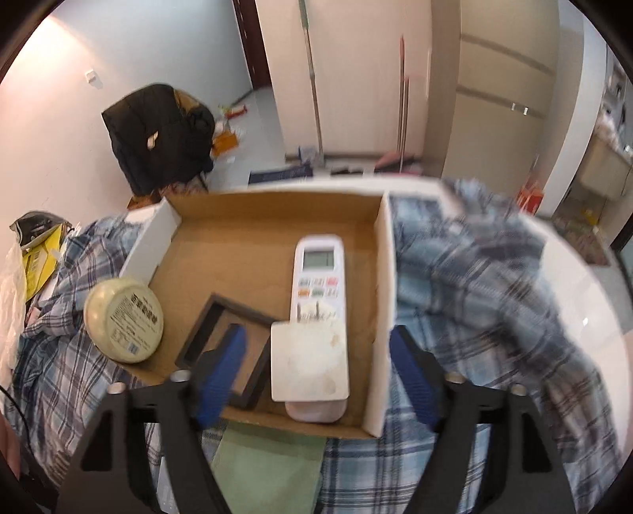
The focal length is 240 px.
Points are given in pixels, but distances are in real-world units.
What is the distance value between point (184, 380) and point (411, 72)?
1.514 meters

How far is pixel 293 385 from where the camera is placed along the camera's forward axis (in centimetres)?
12.5

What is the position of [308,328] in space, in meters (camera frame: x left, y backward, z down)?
(0.004, -0.141, 0.038)

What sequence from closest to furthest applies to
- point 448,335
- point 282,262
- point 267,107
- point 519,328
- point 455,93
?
point 519,328, point 448,335, point 282,262, point 455,93, point 267,107

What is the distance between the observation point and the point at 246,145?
1.920m

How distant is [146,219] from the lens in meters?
0.281

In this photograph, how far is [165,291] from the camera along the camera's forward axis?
0.693 feet

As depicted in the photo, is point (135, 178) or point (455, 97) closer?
point (455, 97)

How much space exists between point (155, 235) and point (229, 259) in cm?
9.5

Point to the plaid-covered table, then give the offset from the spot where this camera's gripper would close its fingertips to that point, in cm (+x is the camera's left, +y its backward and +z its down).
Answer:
(474, 285), offset (-11.4, -1.9, -2.1)

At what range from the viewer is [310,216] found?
8.98 inches

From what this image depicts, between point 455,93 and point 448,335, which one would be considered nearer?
point 448,335

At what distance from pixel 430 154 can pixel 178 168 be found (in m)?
1.427

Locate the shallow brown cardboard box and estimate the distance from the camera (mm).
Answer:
[252, 252], 224 mm

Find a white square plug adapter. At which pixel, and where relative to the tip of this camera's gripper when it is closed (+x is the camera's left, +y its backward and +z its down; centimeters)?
(310, 361), offset (0.4, -0.2, 1.9)

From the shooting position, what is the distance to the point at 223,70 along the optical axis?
7.656 ft

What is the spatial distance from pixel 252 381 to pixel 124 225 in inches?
11.79

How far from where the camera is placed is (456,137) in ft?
2.770

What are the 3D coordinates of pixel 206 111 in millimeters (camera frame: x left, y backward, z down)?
(584, -1015, -816)

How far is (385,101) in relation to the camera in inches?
45.15
